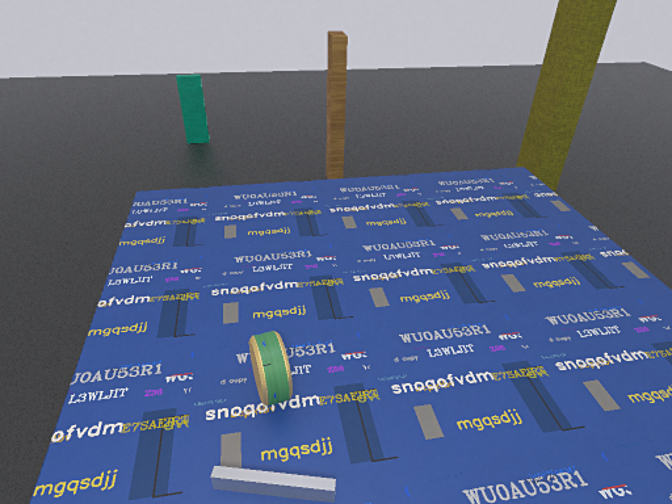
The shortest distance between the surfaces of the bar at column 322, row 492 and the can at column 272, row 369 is 77 mm.
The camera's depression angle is 35°.
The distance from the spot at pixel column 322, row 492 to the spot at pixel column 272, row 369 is 137 mm.
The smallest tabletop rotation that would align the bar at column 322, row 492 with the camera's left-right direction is 6°.
